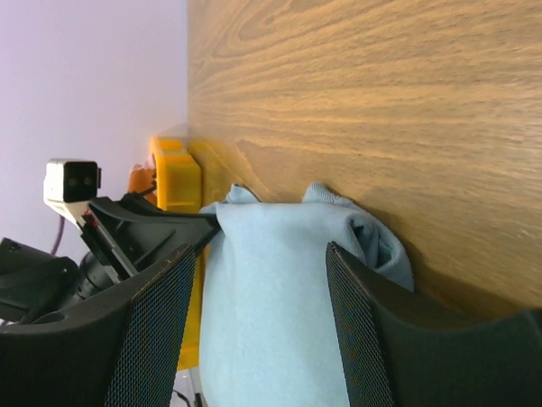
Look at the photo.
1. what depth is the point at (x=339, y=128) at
15.9 centimetres
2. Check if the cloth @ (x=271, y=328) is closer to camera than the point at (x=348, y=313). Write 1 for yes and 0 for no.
0
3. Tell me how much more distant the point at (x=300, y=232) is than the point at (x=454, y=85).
7.2 centimetres
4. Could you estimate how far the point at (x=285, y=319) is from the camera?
18.0 centimetres
